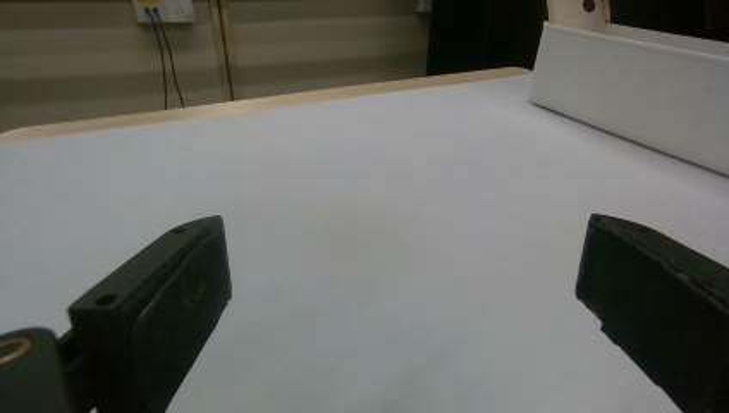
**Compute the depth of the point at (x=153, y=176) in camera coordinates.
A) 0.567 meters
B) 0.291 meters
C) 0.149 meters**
B

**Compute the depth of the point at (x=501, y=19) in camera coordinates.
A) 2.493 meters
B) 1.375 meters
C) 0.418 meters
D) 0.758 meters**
B

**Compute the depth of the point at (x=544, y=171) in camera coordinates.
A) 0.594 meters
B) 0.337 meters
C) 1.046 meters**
B

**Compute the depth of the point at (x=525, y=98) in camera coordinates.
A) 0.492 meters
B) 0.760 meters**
A

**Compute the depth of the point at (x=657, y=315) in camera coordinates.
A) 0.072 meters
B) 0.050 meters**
A

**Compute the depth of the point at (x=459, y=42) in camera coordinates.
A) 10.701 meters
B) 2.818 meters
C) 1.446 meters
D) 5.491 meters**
C

